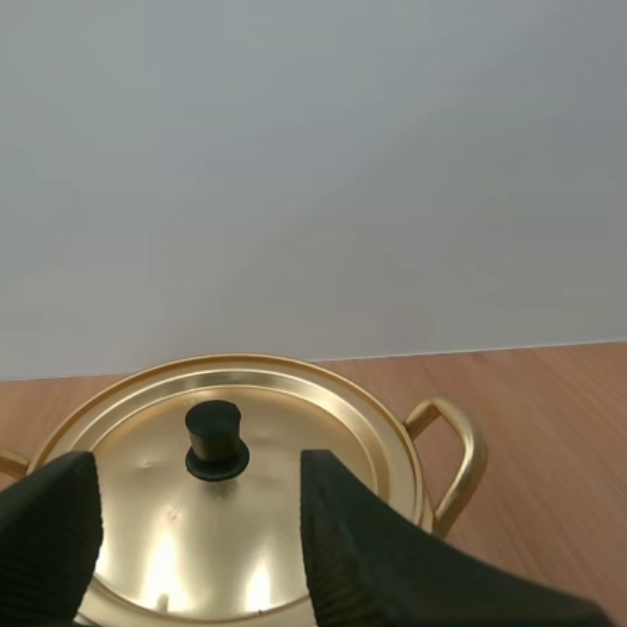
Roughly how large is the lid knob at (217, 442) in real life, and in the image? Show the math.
Actual span ~ 3.2 cm
Endpoints: (217, 400), (217, 480)
Apparent span = 480 - 400 = 80 px
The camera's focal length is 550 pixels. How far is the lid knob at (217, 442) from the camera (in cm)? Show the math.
Depth = focal length * actual span / apparent span = 550 * 3.2 / 80 = 22.0 cm
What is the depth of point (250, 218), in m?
0.386
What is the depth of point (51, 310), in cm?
41.4
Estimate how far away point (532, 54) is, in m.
0.343
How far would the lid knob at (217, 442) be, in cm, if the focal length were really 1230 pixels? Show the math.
Depth = focal length * actual span / apparent span = 1230 * 3.2 / 80 = 49.2 cm
